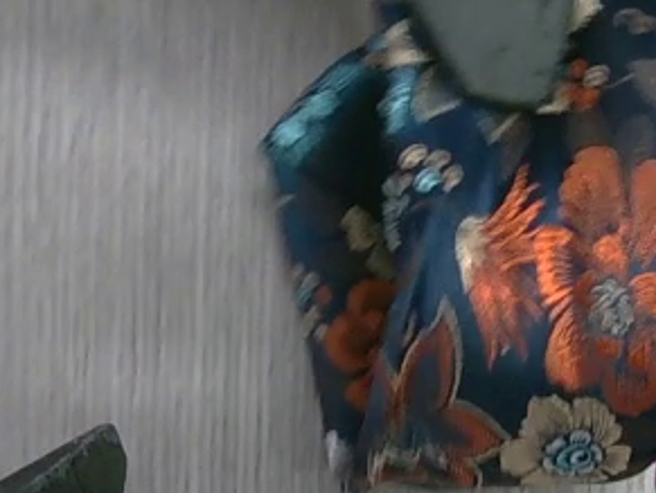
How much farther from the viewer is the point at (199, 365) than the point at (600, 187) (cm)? 5.9cm
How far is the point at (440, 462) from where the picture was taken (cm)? 12.8cm
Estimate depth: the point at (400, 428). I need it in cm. 12.7cm
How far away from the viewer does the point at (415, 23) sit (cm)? 12.4cm
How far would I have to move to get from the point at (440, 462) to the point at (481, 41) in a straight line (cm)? 6.0cm
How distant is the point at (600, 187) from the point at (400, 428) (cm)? 4.4cm
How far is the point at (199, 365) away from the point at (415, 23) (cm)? 8.5cm
